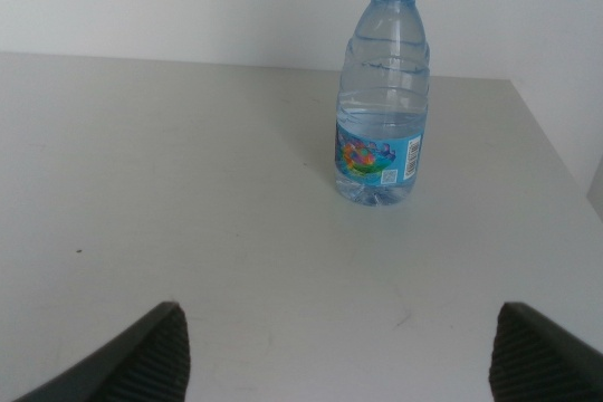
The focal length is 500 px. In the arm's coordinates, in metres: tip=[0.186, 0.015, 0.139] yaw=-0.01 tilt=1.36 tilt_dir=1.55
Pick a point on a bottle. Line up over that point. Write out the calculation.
Bottle: at (382, 98)
Going straight down, the gripper lands: below the image
Error right in the image ≈ 0.038 m
Error up in the image ≈ 0.242 m
Image right, in the arm's axes = (cos(yaw), sin(yaw)) = (cos(-0.01), sin(-0.01)) = (1.000, -0.010)
Image up, in the arm's axes = (-sin(yaw), cos(yaw)) = (0.010, 1.000)
Move = error right × image right + error up × image up = 0.038 × (1.000, -0.010) + 0.242 × (0.010, 1.000) = (0.040, 0.242) m
Target = tip + move = (0.186, 0.015) + (0.040, 0.242) = (0.226, 0.257) m
Distance to move = √(0.040² + 0.242²) = 0.245 m
Lined up already (within 0.02 m)? 0.245 ≥ 0.02, so no
